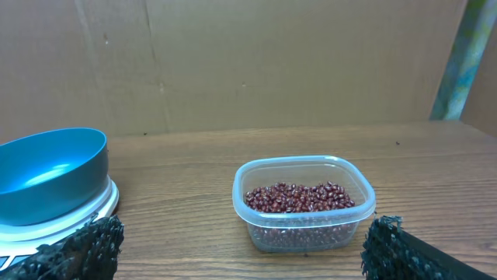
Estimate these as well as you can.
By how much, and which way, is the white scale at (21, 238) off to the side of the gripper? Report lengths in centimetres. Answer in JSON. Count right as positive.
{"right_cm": -26.4}

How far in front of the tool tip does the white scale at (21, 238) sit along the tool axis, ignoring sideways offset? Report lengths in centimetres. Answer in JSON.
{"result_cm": 14.4}

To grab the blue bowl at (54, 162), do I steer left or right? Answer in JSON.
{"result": "left"}

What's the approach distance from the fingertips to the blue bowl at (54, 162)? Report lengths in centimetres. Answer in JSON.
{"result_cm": 27.2}

